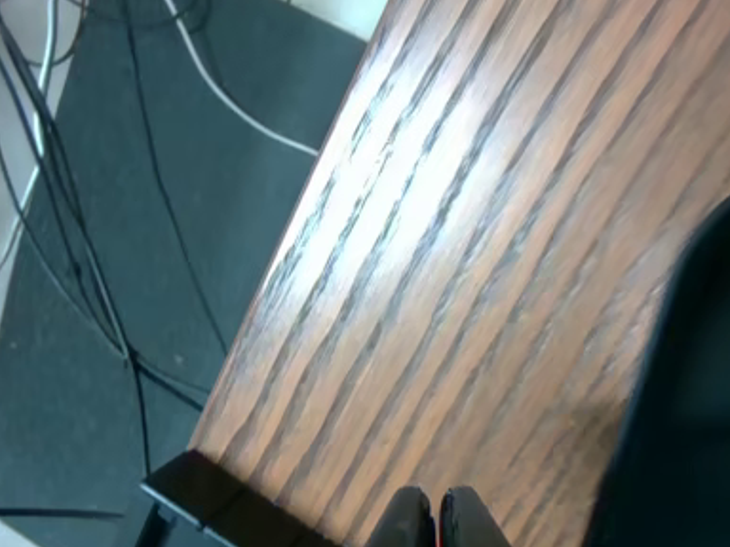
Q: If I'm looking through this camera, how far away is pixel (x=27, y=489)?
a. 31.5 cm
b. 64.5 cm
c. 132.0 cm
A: c
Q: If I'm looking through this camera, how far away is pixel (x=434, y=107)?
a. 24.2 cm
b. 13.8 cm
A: b
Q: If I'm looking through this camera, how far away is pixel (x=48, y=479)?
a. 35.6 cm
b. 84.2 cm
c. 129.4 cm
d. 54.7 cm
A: c
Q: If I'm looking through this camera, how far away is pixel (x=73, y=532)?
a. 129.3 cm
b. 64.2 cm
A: a
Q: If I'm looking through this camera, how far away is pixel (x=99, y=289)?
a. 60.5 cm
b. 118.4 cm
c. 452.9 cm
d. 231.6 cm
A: b
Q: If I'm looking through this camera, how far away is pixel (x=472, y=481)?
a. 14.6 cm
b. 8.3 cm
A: a
